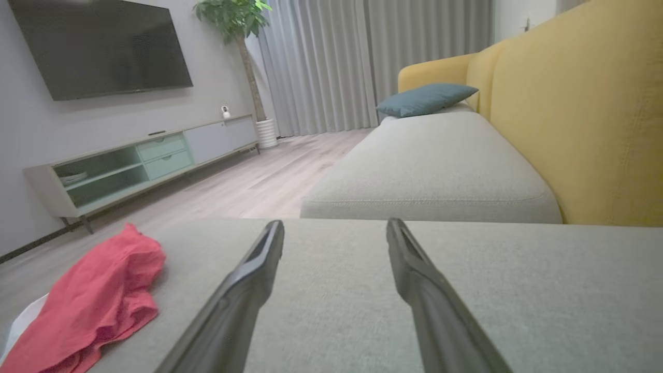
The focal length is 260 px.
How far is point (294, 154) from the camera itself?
280.9 cm

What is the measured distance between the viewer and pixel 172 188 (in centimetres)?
236.7

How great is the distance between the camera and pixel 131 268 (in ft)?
0.997

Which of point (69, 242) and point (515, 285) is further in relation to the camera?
point (69, 242)

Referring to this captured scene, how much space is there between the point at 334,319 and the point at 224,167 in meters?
2.956

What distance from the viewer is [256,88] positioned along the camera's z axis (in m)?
3.306

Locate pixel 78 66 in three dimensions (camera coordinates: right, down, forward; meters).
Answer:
(-1.821, -1.012, 1.732)

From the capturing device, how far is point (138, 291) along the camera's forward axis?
0.304m

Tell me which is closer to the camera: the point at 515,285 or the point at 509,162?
the point at 515,285

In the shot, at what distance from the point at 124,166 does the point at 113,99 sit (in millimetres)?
606

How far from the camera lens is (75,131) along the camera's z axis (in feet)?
5.824

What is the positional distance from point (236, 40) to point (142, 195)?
7.351ft

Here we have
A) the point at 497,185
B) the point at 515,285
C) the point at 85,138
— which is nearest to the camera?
the point at 515,285

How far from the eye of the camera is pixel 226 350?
6.3 centimetres

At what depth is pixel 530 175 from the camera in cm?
52.6

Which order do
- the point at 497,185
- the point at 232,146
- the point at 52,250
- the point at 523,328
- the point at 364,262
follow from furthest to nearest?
the point at 232,146 → the point at 52,250 → the point at 497,185 → the point at 364,262 → the point at 523,328

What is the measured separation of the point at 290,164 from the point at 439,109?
139.7cm

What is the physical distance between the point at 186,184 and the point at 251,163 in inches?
26.56

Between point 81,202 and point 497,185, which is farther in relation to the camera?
point 81,202

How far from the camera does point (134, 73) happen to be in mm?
2100

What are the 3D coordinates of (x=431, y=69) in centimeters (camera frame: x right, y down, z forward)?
(95.0, -132.1, 241.4)

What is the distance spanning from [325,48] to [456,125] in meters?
3.073

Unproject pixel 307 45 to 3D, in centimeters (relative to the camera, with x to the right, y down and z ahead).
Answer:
(-33.2, -221.8, 346.1)
